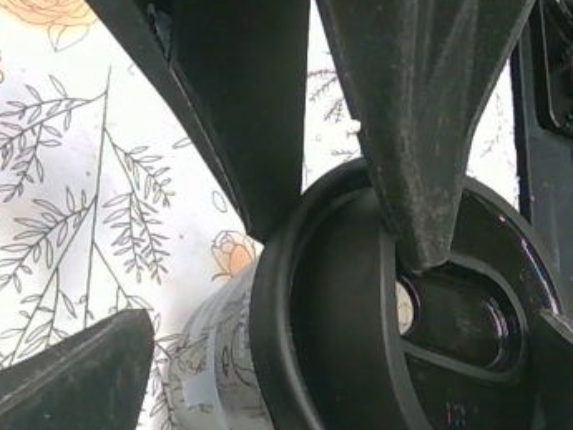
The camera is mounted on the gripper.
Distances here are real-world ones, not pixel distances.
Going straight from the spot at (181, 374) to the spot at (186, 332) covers 15 millimetres.
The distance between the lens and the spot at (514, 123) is 348 millimetres.
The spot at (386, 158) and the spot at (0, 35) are 161 millimetres apart.
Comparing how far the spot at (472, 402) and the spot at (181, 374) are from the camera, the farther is the spot at (181, 374).
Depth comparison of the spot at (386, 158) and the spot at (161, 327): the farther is the spot at (161, 327).
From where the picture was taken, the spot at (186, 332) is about 206 millimetres away.
